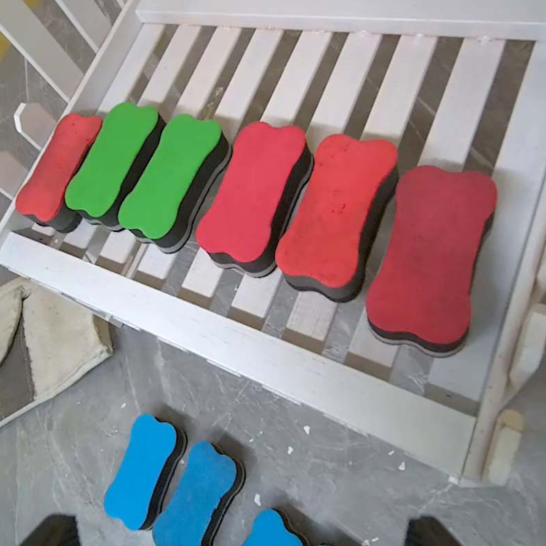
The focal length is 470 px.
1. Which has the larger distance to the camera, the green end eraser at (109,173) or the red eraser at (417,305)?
The green end eraser
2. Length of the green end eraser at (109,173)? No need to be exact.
7 cm
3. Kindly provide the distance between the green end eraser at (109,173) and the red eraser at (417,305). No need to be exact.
18 cm
